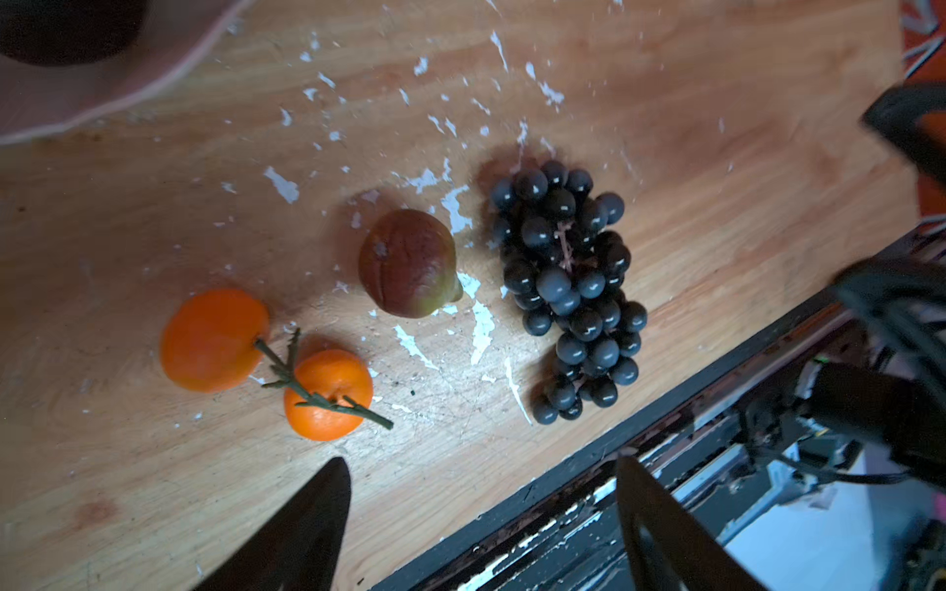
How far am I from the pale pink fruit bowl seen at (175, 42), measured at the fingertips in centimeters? 17.7
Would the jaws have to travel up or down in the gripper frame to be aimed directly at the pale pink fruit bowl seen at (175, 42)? up
